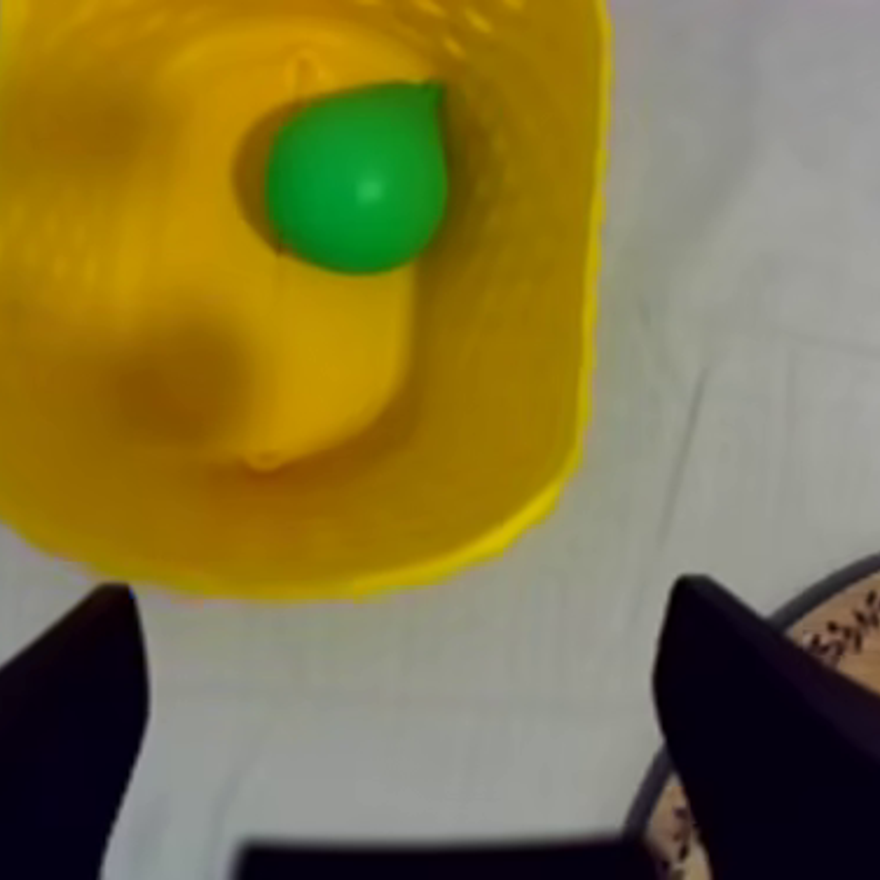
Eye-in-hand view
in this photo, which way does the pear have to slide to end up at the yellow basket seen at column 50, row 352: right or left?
left
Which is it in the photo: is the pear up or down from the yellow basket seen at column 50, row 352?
up
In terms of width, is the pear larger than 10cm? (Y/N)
N
